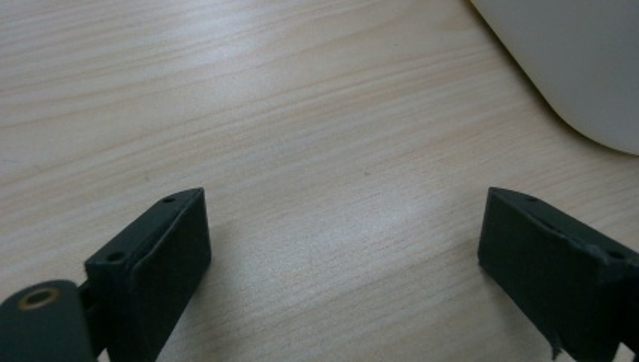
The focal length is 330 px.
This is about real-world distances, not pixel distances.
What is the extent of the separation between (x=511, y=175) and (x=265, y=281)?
0.306 feet

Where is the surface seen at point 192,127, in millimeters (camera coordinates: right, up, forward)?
(-49, 21, 126)

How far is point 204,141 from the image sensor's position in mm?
123

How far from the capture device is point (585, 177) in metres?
0.118

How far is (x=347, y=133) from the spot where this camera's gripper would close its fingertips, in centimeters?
2.8

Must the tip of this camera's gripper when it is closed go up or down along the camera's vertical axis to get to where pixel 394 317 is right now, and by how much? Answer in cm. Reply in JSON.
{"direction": "down", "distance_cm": 3.2}

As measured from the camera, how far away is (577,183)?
11.6cm

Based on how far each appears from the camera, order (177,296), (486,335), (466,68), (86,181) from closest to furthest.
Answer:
(177,296), (486,335), (86,181), (466,68)

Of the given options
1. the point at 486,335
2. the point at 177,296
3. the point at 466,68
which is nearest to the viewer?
the point at 177,296

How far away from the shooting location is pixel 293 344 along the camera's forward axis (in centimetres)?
9.0

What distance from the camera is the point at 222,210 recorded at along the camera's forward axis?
0.359ft

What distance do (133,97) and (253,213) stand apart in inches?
2.91

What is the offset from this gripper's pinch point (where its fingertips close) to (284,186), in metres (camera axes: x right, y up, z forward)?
(-0.022, 0.006, 0.001)

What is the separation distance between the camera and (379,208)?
11.1cm

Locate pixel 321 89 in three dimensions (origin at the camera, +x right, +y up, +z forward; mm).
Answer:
(1, 38, 136)

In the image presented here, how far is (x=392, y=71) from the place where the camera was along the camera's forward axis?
0.142 m

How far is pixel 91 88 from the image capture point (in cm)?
13.4

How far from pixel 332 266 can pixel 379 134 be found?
5.4 centimetres

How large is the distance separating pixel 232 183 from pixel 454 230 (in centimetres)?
7.7

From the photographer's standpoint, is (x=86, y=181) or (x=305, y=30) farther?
(x=305, y=30)

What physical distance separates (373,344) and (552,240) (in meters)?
0.053

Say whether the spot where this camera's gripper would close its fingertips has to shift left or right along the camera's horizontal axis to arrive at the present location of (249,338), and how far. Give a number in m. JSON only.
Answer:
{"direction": "left", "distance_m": 0.029}

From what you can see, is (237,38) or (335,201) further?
(237,38)

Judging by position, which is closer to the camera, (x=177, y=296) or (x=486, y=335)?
(x=177, y=296)

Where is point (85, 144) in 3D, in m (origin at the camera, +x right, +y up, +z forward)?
(-0.087, 0.014, 0.121)

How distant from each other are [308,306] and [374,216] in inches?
1.41

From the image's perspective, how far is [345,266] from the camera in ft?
0.332
